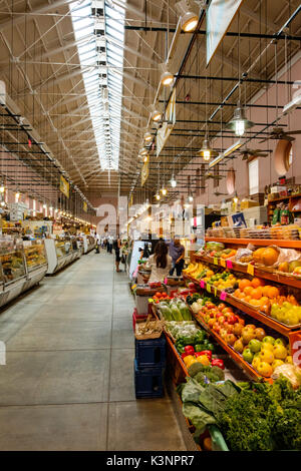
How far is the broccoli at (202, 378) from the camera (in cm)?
249.6
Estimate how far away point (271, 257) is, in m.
2.861
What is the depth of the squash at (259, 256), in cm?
302.1
